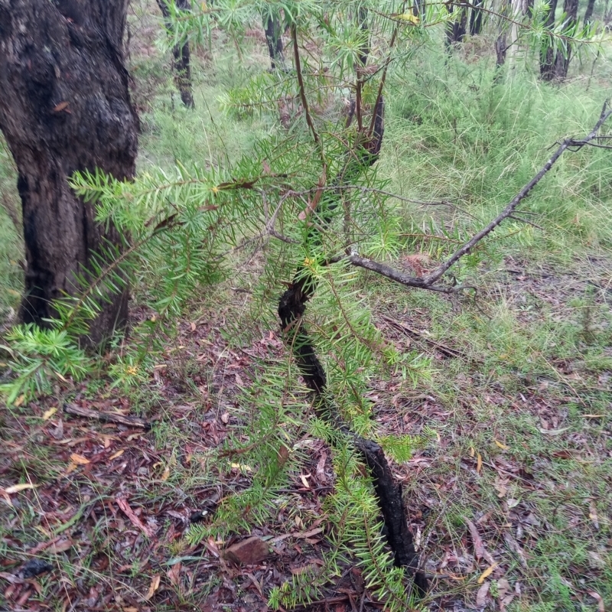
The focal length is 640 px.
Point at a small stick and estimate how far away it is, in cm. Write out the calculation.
Location: (106, 417)
Endpoints: (63, 408), (150, 425)
Apparent span = √((150 − 63)² + (425 − 408)²) = 89 px
Actual span ≈ 38.8 cm
Distance = focal length × actual span ÷ apparent span = 640 × 38.8 ÷ 89 = 279.0 cm
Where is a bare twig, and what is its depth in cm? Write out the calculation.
Location: (306, 101)
Endpoints: (292, 24), (323, 182)
Apparent span = √((323 − 292)² + (182 − 24)²) = 161 px
Actual span ≈ 38.1 cm
Distance = focal length × actual span ÷ apparent span = 640 × 38.1 ÷ 161 = 151.5 cm
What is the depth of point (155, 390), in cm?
298.0
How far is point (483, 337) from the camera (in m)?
3.493
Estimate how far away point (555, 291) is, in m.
3.878
